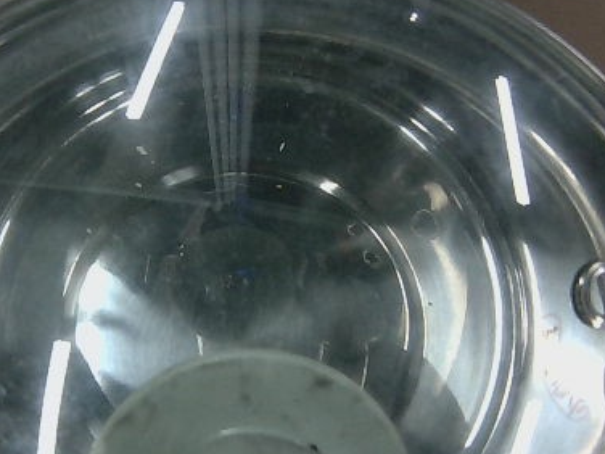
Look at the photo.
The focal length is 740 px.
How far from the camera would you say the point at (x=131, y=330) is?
24.3 centimeters

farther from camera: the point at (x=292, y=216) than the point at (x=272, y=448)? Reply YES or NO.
YES

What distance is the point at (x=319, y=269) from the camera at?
26.1 centimeters

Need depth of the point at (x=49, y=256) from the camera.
22.5 centimeters

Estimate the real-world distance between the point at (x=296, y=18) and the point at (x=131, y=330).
11.6 centimeters

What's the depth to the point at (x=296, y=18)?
18.9 centimeters

